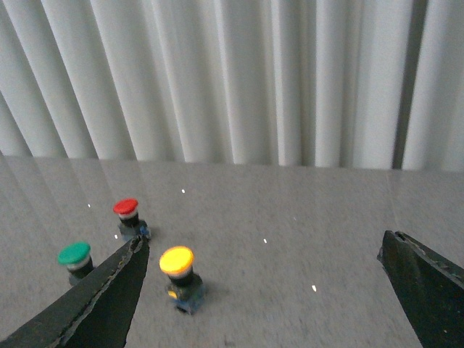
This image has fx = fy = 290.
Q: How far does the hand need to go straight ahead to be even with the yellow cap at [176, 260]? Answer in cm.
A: 13.6 cm
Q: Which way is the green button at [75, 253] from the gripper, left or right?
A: left
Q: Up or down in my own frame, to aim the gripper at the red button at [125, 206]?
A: down
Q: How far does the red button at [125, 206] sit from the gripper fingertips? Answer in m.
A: 0.360 m
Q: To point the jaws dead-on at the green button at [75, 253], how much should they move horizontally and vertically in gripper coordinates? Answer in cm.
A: 18.9 cm left, 17.1 cm down
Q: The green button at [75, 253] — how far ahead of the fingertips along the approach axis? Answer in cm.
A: 16.5 cm
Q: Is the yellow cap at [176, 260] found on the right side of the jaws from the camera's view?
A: nope
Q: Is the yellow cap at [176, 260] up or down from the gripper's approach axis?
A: down
